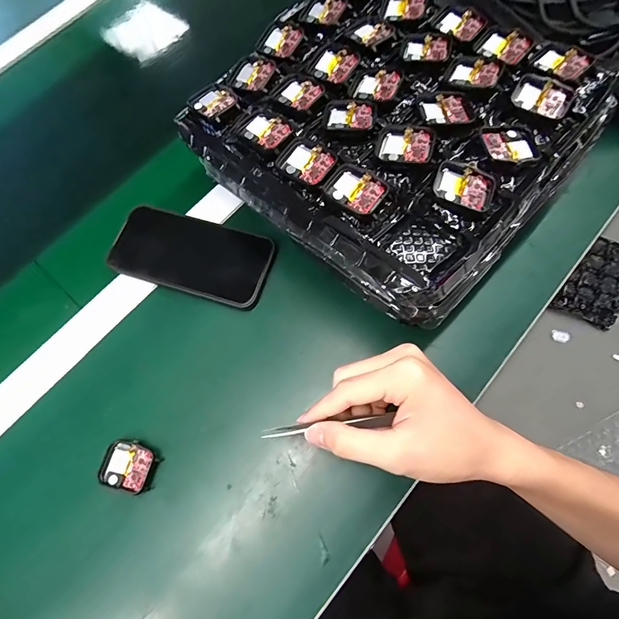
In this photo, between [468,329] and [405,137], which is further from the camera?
[468,329]

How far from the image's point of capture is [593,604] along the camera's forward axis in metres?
0.38

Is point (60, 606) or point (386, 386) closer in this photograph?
point (386, 386)

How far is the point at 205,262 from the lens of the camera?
14.65 inches

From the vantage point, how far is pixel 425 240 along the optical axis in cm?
27.3

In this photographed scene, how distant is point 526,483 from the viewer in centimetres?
26.6

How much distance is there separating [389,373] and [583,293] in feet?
3.40

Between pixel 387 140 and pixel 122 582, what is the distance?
0.41m

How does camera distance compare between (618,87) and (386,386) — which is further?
(618,87)

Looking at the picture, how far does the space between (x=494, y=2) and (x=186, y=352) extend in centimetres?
44.0

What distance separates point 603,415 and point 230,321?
1.00 m

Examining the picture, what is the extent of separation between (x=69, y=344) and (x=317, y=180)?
284mm

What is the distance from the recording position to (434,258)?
267mm

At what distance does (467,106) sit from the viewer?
0.31m

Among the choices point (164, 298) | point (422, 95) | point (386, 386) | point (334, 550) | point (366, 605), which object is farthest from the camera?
point (366, 605)

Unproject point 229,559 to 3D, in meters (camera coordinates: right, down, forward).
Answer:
(-0.062, 0.193, 0.295)

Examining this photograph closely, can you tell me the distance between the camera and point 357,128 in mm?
306

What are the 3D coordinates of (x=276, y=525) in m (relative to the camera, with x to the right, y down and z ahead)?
(-0.026, 0.170, 0.302)

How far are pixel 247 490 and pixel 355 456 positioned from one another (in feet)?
0.36

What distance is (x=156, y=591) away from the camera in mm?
298

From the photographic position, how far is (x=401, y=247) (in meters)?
0.27

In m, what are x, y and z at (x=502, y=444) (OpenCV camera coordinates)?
(0.134, 0.094, 0.266)

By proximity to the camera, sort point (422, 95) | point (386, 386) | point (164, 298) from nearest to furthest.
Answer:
1. point (386, 386)
2. point (422, 95)
3. point (164, 298)
